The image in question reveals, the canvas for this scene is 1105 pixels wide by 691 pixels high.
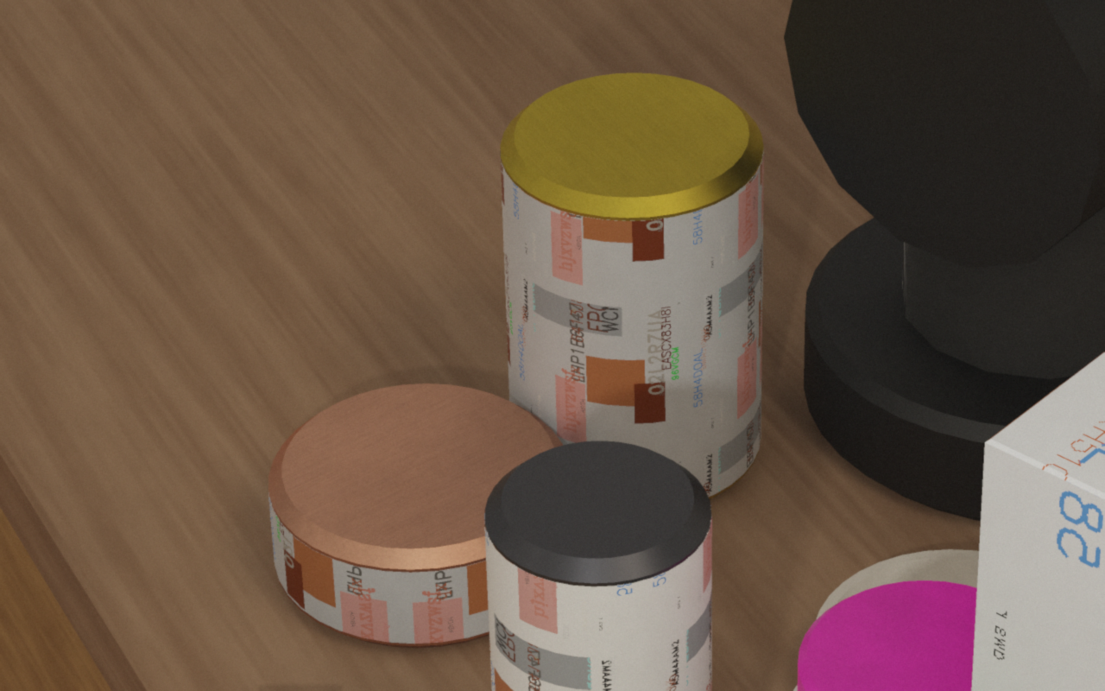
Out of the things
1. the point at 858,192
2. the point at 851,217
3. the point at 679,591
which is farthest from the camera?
the point at 851,217

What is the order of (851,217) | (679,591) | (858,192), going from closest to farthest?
(679,591), (858,192), (851,217)

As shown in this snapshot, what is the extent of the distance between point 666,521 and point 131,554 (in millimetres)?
258

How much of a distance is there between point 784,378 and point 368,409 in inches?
5.55

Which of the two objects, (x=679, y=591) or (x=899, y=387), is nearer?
(x=679, y=591)

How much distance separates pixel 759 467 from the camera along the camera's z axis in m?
1.093

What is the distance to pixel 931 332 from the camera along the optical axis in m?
1.080

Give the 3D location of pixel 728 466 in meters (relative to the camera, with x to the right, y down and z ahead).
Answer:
(0.051, 0.035, 1.074)

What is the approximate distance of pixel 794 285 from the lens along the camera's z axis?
117.1cm

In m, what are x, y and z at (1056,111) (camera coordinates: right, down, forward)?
(0.133, -0.062, 0.982)

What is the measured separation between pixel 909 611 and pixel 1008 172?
17.3 cm

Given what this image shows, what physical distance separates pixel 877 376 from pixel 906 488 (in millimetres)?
34

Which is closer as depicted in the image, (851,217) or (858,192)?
(858,192)

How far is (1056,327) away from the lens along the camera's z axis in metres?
1.056

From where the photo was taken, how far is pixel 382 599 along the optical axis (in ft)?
3.330

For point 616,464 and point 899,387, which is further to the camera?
point 899,387

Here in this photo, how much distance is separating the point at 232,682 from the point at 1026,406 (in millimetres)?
238

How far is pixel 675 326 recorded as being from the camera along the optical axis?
1034 millimetres

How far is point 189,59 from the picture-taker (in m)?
1.294

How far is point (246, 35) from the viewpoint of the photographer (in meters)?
1.306

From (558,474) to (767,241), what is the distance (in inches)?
13.15

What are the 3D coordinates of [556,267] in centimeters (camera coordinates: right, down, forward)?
(0.1, -2.2, 102.9)

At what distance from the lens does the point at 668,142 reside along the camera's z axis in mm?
1034
